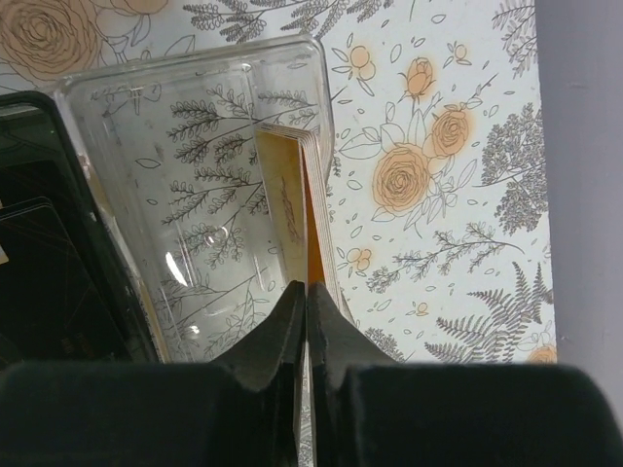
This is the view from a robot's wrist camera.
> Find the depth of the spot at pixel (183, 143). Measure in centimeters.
18.9 centimeters
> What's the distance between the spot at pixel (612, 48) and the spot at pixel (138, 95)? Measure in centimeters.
28.2 centimeters
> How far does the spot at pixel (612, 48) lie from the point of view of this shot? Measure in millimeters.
264 millimeters
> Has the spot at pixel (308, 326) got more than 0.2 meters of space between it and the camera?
No
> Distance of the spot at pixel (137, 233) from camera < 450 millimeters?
Yes
